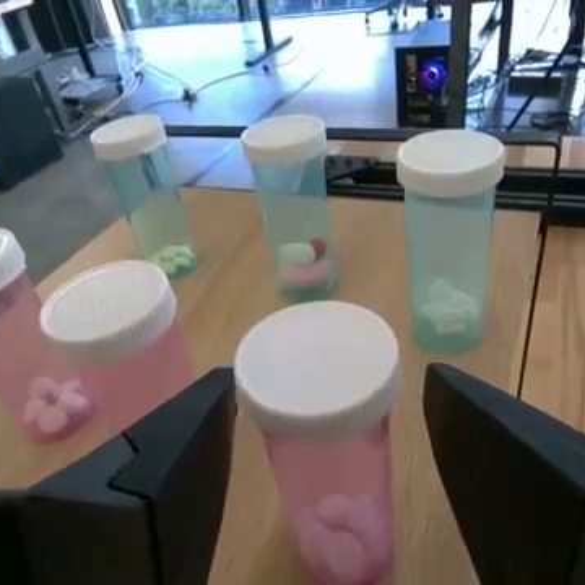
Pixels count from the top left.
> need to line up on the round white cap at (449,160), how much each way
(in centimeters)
Lining up the fingers on the round white cap at (449,160) means moving them 3.2 centimeters right and 4.3 centimeters up.
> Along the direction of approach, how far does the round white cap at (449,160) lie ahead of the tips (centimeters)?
Counting only the direction the gripper points, the round white cap at (449,160) is ahead of the jaw tips by 3.9 centimeters.
